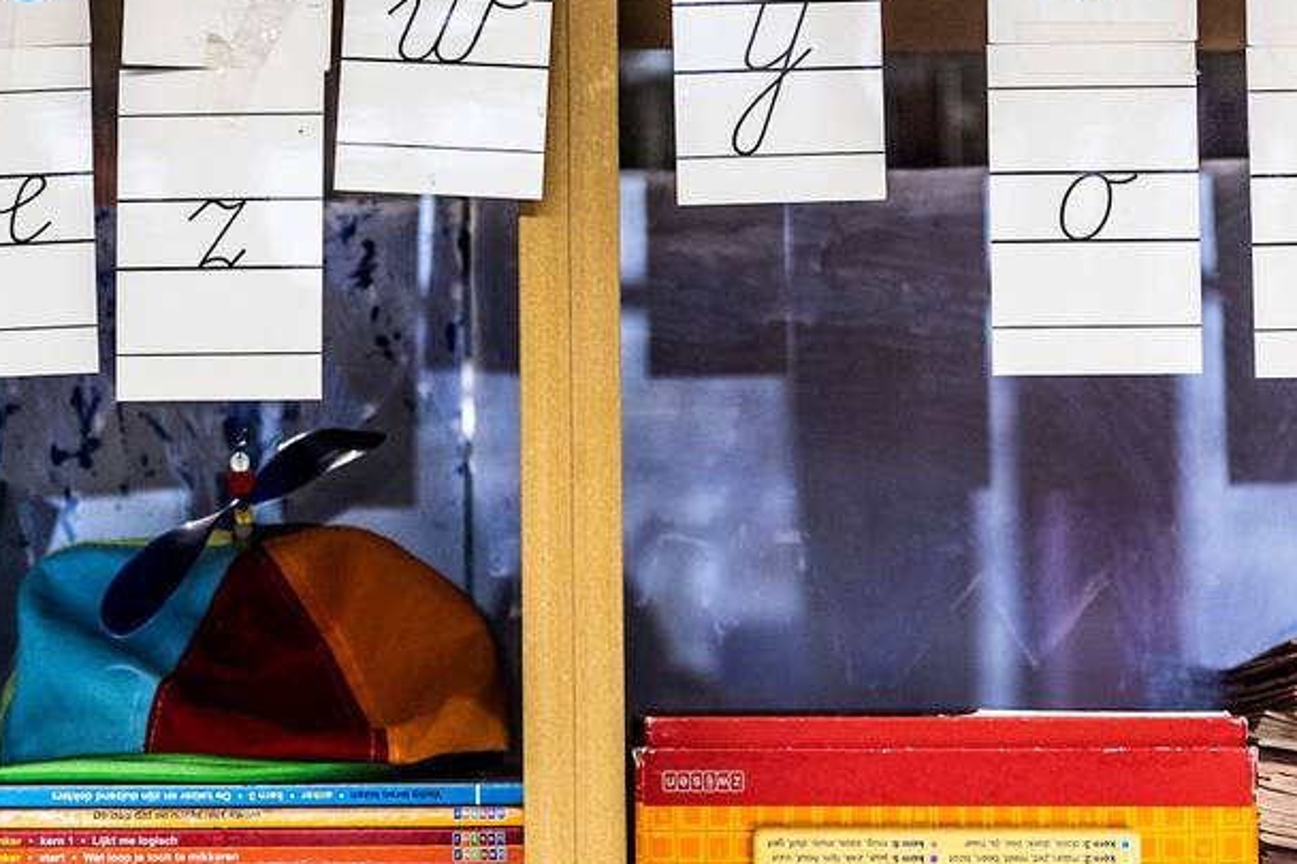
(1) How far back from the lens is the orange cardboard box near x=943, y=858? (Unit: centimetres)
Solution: About 136.2 centimetres.
